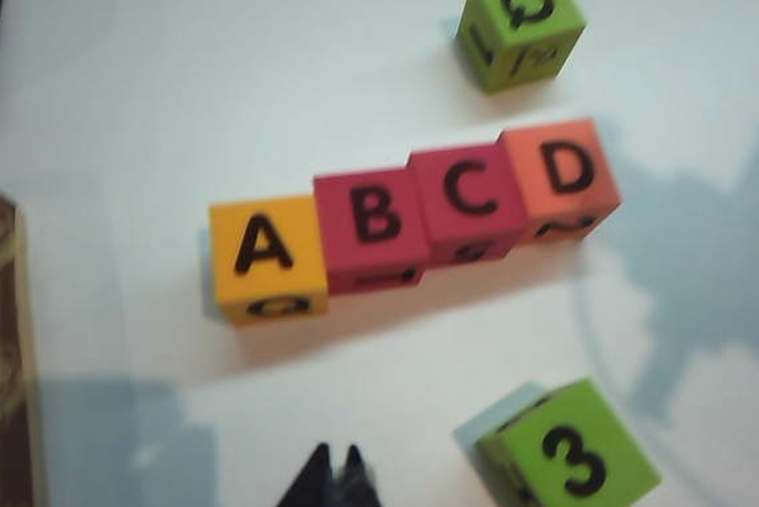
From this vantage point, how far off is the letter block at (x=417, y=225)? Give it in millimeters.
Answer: 289 millimeters.
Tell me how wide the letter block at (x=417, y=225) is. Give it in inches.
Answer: 1.9 inches.
